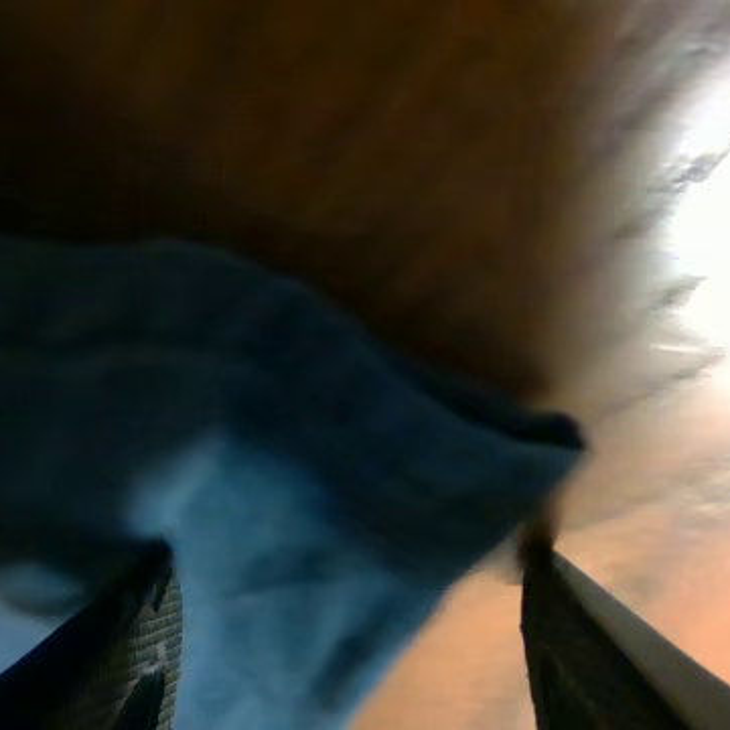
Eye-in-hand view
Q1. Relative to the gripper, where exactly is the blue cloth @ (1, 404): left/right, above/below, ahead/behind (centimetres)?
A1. left: 4.4, up: 3.2, forward: 0.1

